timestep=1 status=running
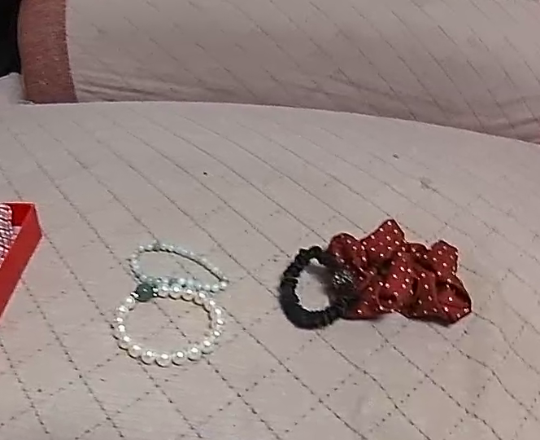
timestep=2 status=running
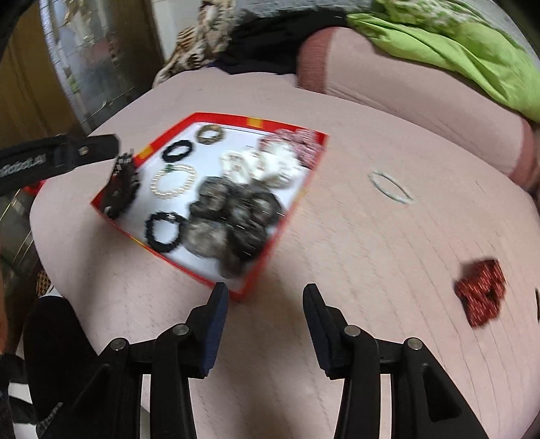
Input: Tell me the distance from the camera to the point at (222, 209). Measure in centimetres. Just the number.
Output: 19.7
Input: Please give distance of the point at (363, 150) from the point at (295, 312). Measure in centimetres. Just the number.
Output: 28.2
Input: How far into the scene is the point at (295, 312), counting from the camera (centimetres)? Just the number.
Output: 17.9
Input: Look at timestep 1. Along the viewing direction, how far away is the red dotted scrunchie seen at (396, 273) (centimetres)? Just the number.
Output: 30.9
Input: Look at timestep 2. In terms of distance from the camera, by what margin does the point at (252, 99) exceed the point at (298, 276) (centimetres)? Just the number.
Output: 26.2
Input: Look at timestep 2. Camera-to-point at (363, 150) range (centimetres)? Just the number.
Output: 32.7
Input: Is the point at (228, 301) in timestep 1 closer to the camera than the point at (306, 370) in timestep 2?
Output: no
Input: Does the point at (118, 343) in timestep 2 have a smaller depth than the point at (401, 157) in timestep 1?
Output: yes
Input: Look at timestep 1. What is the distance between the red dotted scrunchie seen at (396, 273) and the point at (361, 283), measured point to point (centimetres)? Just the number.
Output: 2.4
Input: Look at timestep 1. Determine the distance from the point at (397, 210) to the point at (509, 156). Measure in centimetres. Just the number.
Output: 22.6
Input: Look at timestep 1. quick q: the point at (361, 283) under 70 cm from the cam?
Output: yes
